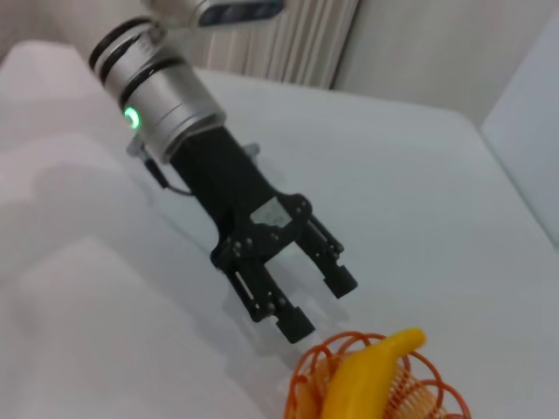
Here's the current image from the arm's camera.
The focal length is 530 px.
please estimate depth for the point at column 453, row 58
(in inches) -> about 43.6 inches
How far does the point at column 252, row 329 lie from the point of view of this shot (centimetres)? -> about 40.6 centimetres
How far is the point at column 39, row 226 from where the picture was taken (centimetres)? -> about 43.5 centimetres
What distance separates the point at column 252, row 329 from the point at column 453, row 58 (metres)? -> about 0.894 metres
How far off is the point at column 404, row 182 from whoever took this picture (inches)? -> about 24.0 inches
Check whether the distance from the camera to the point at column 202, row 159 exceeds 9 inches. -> yes
